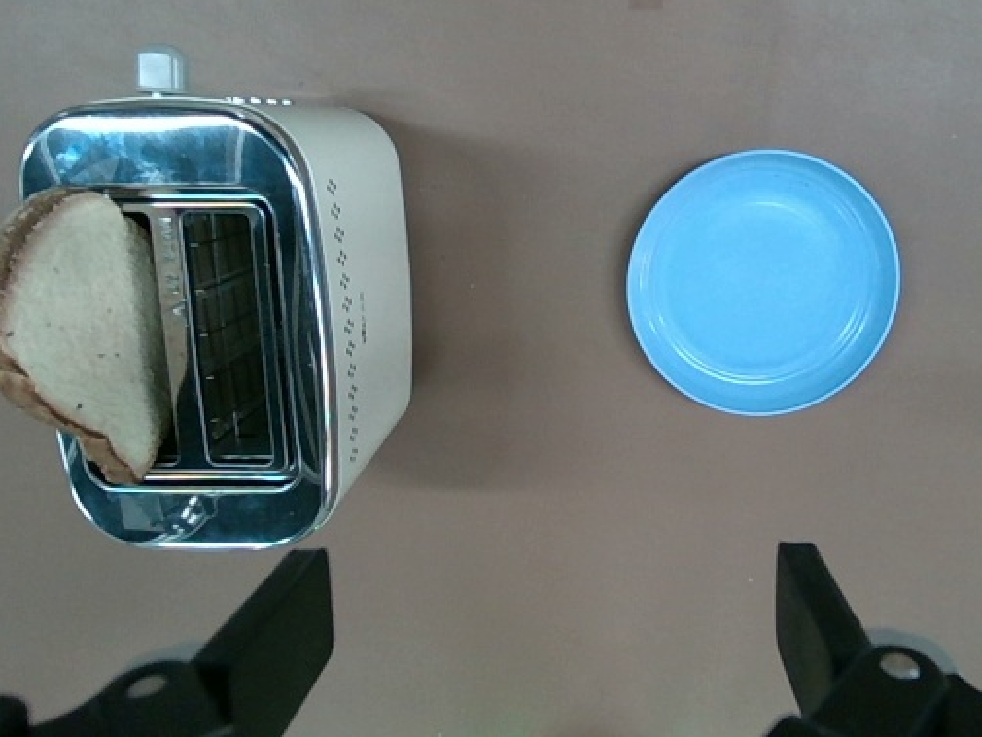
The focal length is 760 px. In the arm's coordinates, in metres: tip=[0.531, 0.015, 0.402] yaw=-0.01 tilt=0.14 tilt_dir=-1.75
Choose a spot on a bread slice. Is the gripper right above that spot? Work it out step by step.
Bread slice: at (70, 339)
Spot straight below the gripper: (605, 240)
Offset right in the image ~ -0.246 m
Offset up in the image ~ -0.004 m
Image right, in the arm's axes = (cos(yaw), sin(yaw)) = (cos(-0.01), sin(-0.01)) = (1.000, -0.010)
Image up, in the arm's axes = (-sin(yaw), cos(yaw)) = (0.010, 1.000)
Move = offset right * image right + offset up * image up = -0.246 * (1.000, -0.010) + (-0.004) * (0.010, 1.000) = (-0.246, -0.002) m
Target = tip + move = (0.531, 0.015) + (-0.246, -0.002) = (0.285, 0.013) m
Distance to move = sqrt((-0.246)**2 + (-0.002)**2) = 0.246 m
Lined up (within 0.02 m)? 0.246 >= 0.02, so no
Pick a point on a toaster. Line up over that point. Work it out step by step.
Toaster: at (265, 201)
Spot straight below the gripper: (605, 240)
Offset right in the image ~ -0.167 m
Offset up in the image ~ 0.054 m
Image right, in the arm's axes = (cos(yaw), sin(yaw)) = (cos(-0.01), sin(-0.01)) = (1.000, -0.010)
Image up, in the arm's axes = (-sin(yaw), cos(yaw)) = (0.010, 1.000)
Move = offset right * image right + offset up * image up = -0.167 * (1.000, -0.010) + 0.054 * (0.010, 1.000) = (-0.166, 0.056) m
Target = tip + move = (0.531, 0.015) + (-0.166, 0.056) = (0.365, 0.071) m
Distance to move = sqrt((-0.166)**2 + 0.056**2) = 0.175 m
Already lined up (within 0.02 m)? 0.175 >= 0.02, so no
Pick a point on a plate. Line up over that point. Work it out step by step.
Plate: at (763, 271)
Spot straight below the gripper: (605, 240)
Offset right in the image ~ 0.117 m
Offset up in the image ~ -0.025 m
Image right, in the arm's axes = (cos(yaw), sin(yaw)) = (cos(-0.01), sin(-0.01)) = (1.000, -0.010)
Image up, in the arm's axes = (-sin(yaw), cos(yaw)) = (0.010, 1.000)
Move = offset right * image right + offset up * image up = 0.117 * (1.000, -0.010) + (-0.025) * (0.010, 1.000) = (0.117, -0.026) m
Target = tip + move = (0.531, 0.015) + (0.117, -0.026) = (0.648, -0.011) m
Distance to move = sqrt(0.117**2 + (-0.026)**2) = 0.120 m
Already lined up (within 0.02 m)? 0.120 >= 0.02, so no
